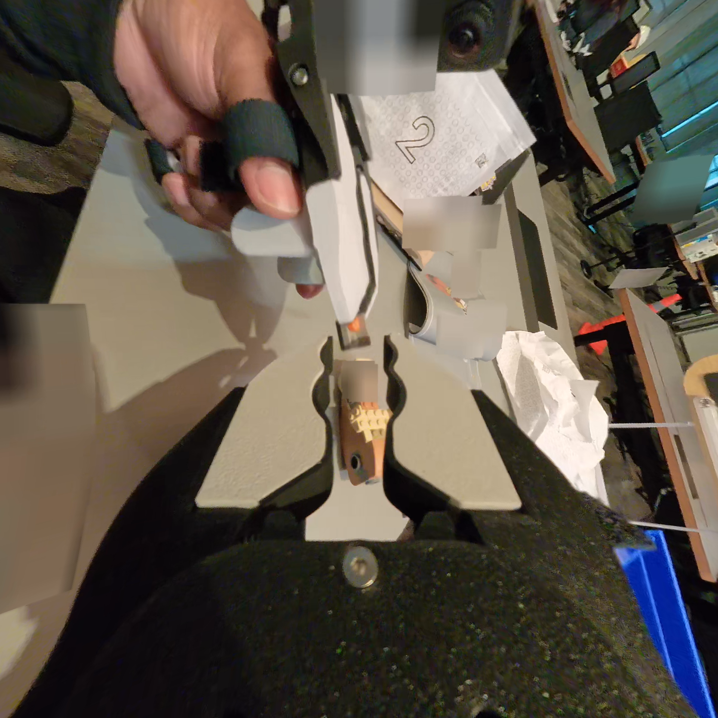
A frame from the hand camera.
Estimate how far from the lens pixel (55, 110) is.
10.1 inches
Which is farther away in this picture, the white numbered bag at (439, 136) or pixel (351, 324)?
The white numbered bag at (439, 136)
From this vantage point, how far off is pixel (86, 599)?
1.9 inches
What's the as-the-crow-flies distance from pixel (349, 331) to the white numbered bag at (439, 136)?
11.6 inches
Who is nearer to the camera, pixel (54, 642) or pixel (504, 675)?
Pixel (504, 675)
